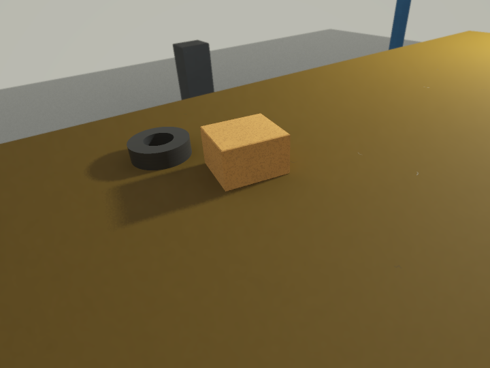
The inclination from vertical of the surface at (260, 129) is 90 deg.
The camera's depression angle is 33 deg.
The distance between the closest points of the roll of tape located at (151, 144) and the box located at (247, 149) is 2.2cm.
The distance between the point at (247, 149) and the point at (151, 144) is 13.5cm.
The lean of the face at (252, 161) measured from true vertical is 0 deg.
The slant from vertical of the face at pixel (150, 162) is 0 deg.
